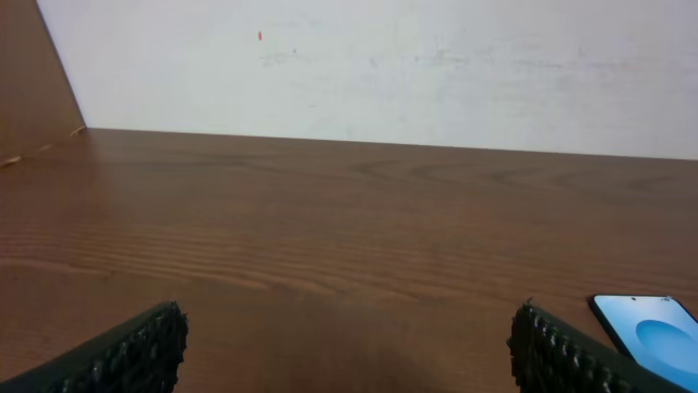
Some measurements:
Relative to the gripper, is the phone on the left?
no
Quick check: fingertips to the phone, along the approach axis, how far? Use metres.
Approx. 0.142 m.
